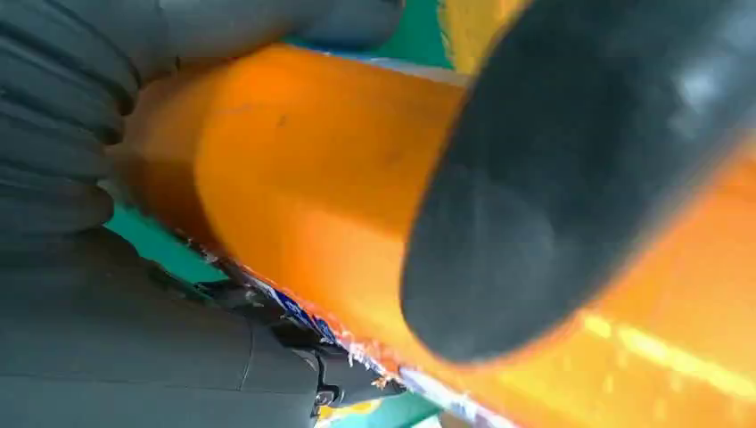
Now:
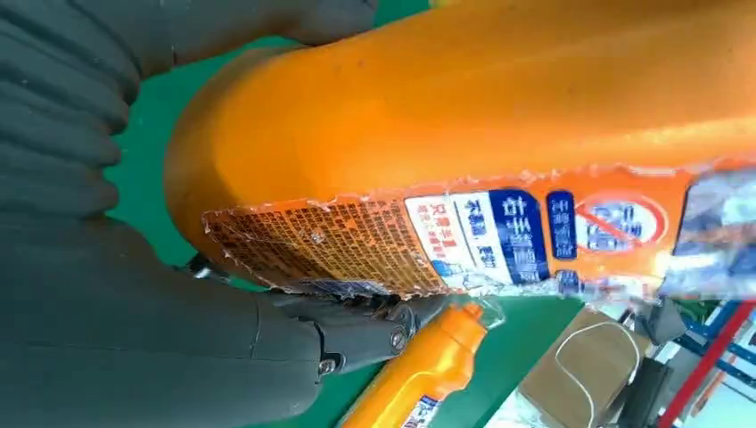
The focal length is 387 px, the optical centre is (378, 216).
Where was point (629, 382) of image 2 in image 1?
out of view
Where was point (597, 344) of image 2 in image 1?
out of view
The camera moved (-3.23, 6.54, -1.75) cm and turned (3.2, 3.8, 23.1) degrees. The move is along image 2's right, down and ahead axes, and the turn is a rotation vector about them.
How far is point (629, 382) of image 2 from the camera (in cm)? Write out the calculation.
Match in image 1: out of view, so can't triangulate
Estimated depth ≈ 66.0 cm
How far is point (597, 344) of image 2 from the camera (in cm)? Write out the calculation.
Match in image 1: out of view, so can't triangulate
Estimated depth ≈ 69.9 cm
